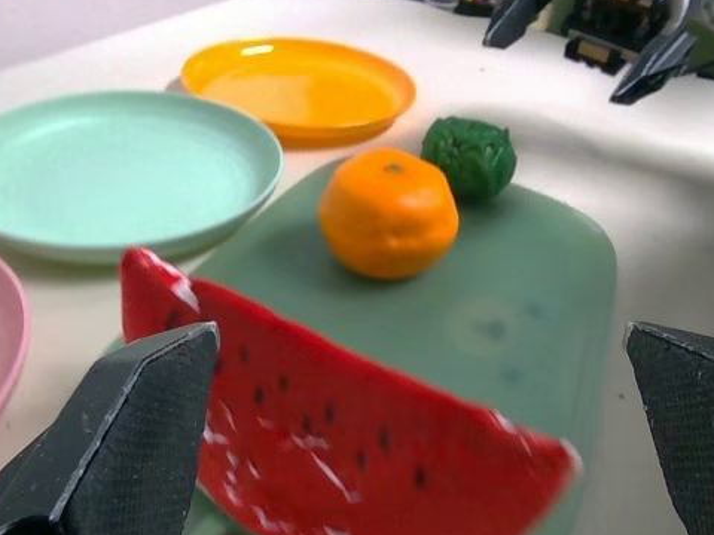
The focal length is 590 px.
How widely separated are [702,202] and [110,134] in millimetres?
421

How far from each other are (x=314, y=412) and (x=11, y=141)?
31.6cm

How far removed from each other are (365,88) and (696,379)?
480mm

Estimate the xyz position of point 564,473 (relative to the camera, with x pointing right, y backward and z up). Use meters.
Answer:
(0.047, -0.131, -0.047)

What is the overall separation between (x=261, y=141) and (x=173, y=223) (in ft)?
0.324

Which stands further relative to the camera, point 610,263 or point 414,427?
point 610,263

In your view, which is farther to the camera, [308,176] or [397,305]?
[308,176]

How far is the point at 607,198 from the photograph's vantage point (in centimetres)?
40.5

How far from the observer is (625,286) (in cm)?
32.8

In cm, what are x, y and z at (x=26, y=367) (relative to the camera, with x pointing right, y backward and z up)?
(-13.6, -24.0, -4.1)

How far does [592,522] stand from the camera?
0.209m

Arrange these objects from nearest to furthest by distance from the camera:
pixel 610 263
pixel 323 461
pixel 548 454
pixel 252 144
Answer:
pixel 548 454 < pixel 323 461 < pixel 610 263 < pixel 252 144

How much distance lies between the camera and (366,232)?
0.945ft

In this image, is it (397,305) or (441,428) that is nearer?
(441,428)

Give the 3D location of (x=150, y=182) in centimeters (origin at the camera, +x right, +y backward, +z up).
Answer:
(-12.7, -36.4, 5.2)

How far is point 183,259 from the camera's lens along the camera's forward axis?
1.016ft

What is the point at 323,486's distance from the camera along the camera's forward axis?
0.176 meters

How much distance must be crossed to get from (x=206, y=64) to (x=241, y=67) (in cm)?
3.4

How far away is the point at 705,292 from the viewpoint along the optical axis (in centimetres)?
33.3

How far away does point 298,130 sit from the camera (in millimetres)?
423

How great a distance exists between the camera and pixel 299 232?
0.335 metres

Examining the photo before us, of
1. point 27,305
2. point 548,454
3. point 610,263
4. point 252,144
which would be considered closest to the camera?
point 548,454

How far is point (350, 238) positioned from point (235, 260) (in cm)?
6.4
